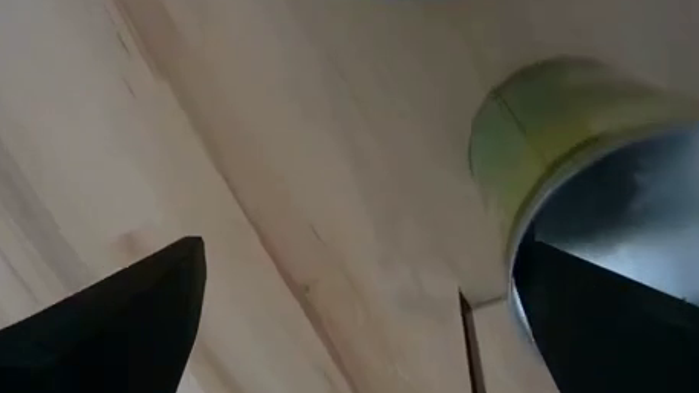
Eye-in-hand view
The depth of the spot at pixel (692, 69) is 18.2 centimetres.
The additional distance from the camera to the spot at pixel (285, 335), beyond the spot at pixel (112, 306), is 23.3 centimetres.
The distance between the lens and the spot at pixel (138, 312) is 7.3 centimetres.
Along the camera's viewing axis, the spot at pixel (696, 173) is 10.9 centimetres out.
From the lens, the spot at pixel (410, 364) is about 30.0 centimetres away.
